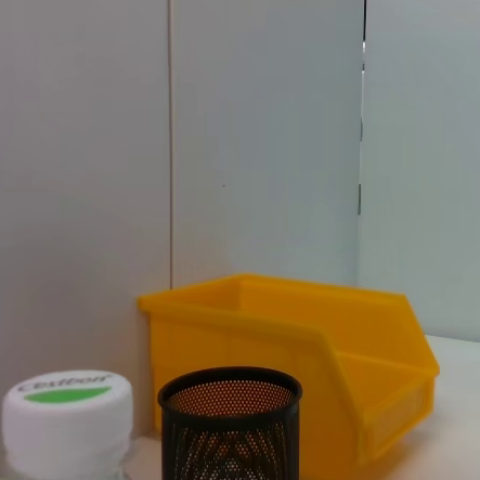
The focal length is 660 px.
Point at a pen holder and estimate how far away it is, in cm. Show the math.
Pixel: (230, 423)
Edge pixels: (163, 424), (298, 424)
Apparent size = 298 - 163 = 135 px
Physical size ~ 7.4 cm
Depth = focal length * physical size / apparent size = 660 * 7.4 / 135 = 36.2 cm
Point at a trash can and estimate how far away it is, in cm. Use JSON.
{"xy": [305, 341], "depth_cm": 46.5}
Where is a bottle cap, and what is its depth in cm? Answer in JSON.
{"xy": [68, 415], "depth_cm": 16.2}
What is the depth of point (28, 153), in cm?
44.5
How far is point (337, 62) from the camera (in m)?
0.834
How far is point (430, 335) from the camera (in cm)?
91.2
